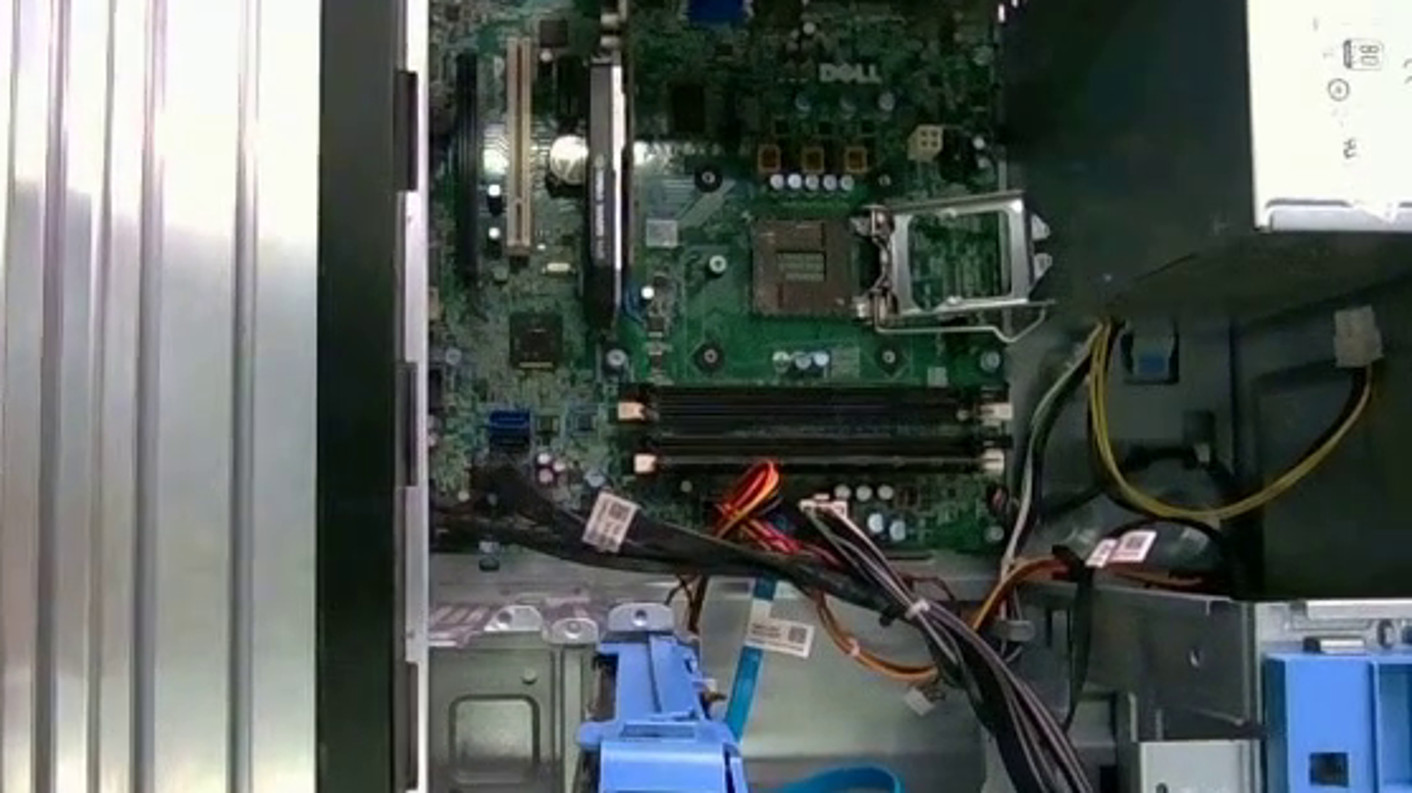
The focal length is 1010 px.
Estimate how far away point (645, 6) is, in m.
0.416
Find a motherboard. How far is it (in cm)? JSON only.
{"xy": [807, 112], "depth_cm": 41.9}
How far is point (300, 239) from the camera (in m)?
0.423
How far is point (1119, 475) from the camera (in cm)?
39.1
